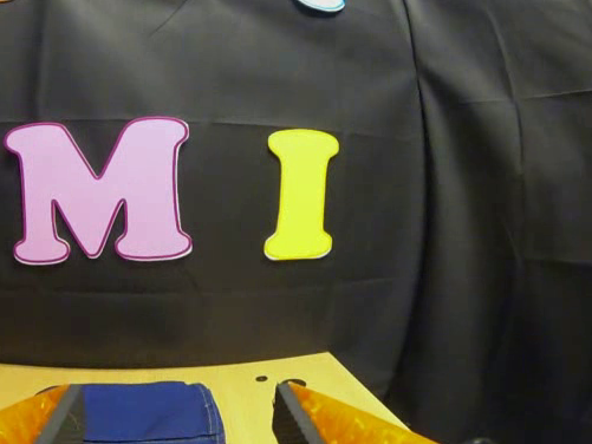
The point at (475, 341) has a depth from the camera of 82.0 cm.
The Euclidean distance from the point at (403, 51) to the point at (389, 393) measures 109.3 cm.
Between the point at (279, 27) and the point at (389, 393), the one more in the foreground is the point at (279, 27).
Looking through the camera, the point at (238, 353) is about 83.8 cm away.
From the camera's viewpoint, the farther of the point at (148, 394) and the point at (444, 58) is the point at (444, 58).
